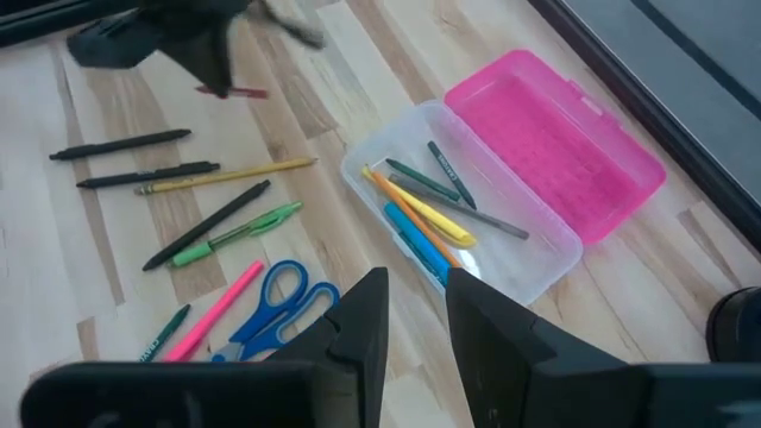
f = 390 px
> After mirroring the image left-to-right, is the yellow pencil at (164, 186) on the left or right side?
right
> Would shifting the gripper slightly leftward, as seen by the camera, bring it nearer to the dark green pen at (178, 319)?
yes
> With pixel x growing to the right, is the gripper's x-coordinate smaller or larger than the blue-handled scissors at (257, 338)'s in the camera image?
larger
